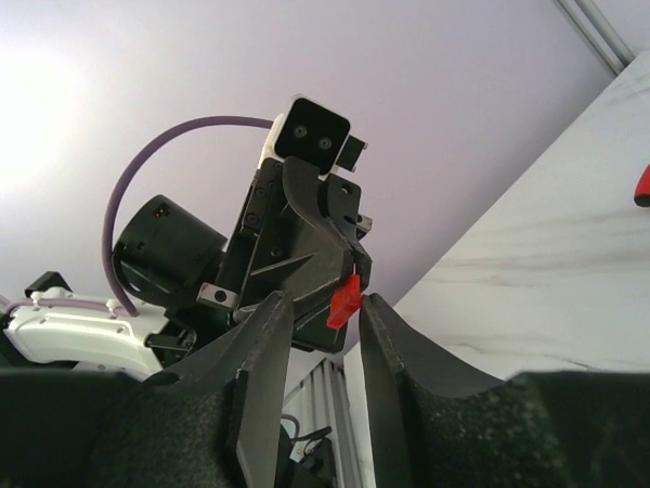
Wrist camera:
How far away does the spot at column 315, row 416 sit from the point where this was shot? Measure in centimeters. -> 69.1 cm
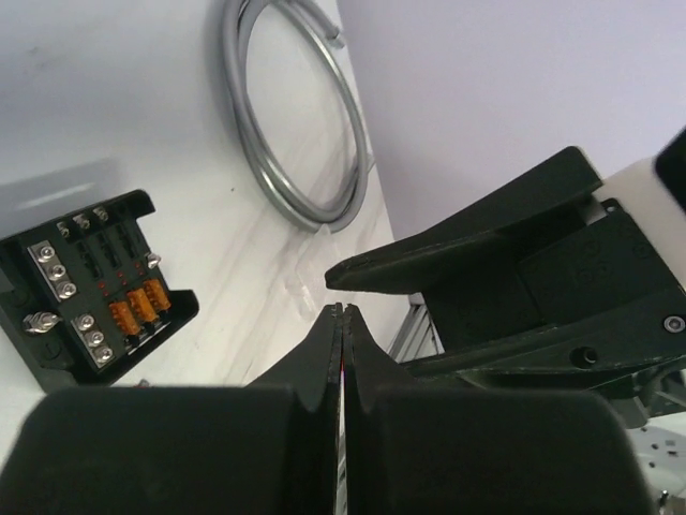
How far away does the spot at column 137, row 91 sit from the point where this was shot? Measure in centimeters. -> 28.7 cm
